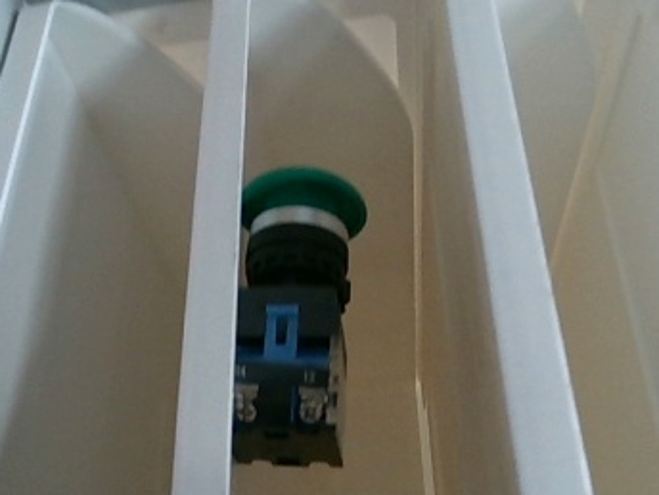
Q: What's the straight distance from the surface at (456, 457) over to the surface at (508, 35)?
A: about 13.6 centimeters
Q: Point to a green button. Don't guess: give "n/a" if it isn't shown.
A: (297, 327)
